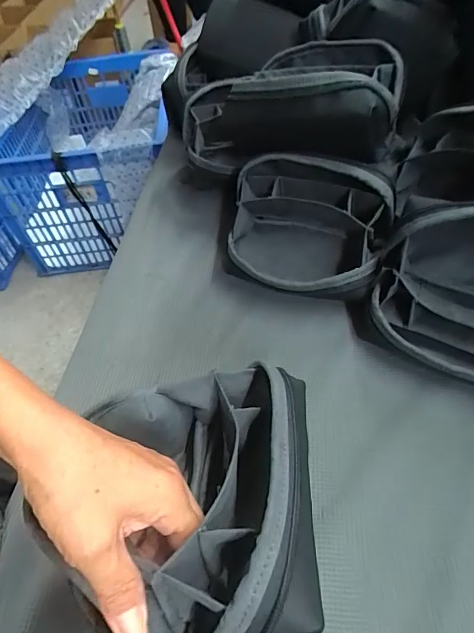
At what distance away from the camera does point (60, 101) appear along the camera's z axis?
96.85 inches

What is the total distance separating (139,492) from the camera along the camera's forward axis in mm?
194

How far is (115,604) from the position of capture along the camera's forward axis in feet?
0.61

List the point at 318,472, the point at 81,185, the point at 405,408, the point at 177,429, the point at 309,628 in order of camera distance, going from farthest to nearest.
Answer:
1. the point at 81,185
2. the point at 405,408
3. the point at 318,472
4. the point at 177,429
5. the point at 309,628

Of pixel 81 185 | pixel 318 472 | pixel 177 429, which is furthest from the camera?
pixel 81 185

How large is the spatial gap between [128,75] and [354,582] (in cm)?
250.3

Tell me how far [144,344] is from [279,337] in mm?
145

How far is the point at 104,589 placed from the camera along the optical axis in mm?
184

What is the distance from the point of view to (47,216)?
64.60 inches

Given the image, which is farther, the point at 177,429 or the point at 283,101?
the point at 283,101

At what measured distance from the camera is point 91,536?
17.6cm

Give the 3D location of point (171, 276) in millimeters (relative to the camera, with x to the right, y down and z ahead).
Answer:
(-79, -48, 496)

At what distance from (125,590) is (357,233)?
1.223 ft

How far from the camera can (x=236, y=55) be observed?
2.279 feet

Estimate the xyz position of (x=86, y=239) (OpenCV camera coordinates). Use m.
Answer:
(-0.631, -0.321, 1.723)

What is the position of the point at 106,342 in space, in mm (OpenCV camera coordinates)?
(-139, 27, 439)

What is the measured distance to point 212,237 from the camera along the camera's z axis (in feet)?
1.78

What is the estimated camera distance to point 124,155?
1410 mm

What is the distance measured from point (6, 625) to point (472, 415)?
393 millimetres

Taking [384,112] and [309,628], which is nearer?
[309,628]

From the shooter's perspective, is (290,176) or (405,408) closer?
(405,408)

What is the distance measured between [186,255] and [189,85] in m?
0.31

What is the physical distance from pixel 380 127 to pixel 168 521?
0.39 metres
